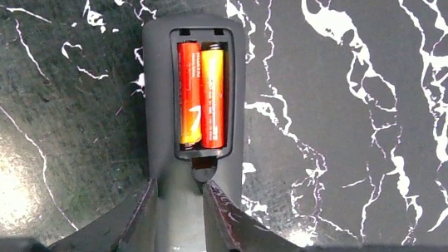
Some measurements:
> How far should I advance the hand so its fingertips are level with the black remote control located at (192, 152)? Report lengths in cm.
Roughly 0.9 centimeters ahead of the tips.
